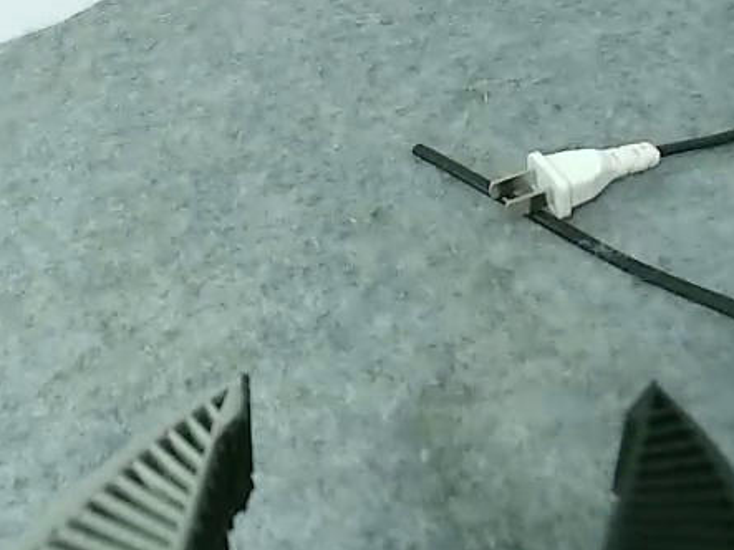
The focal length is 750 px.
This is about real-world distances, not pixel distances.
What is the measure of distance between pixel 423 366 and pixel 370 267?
0.044 m

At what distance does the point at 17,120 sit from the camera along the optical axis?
0.359 m

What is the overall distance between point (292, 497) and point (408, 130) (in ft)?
0.491

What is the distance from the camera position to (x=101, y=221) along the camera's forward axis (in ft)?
0.973

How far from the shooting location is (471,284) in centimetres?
23.7

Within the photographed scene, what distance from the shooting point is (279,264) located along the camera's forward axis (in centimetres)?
26.0

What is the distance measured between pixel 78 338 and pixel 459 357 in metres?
0.134

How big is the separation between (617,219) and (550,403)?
0.069 metres

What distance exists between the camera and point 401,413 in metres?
0.213

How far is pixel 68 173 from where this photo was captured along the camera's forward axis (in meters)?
0.322

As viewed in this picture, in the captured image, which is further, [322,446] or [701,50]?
[701,50]

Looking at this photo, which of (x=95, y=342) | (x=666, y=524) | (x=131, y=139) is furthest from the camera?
(x=131, y=139)

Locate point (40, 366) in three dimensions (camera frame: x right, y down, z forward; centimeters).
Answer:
(-11.3, 3.2, 25.5)

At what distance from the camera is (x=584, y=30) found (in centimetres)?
30.5

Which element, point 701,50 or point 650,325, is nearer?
point 650,325

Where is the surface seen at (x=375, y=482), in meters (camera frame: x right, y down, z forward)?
(0.002, 0.056, 0.202)

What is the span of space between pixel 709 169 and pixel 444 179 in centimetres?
8.5

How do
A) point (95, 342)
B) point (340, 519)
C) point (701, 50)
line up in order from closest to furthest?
point (340, 519) < point (95, 342) < point (701, 50)

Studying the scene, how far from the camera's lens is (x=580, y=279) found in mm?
229

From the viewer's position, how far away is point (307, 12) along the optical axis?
36.1cm

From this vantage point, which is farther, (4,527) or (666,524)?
(4,527)

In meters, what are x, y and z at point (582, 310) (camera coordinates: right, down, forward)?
(0.063, 0.010, 0.222)

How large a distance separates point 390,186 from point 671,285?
0.332 feet
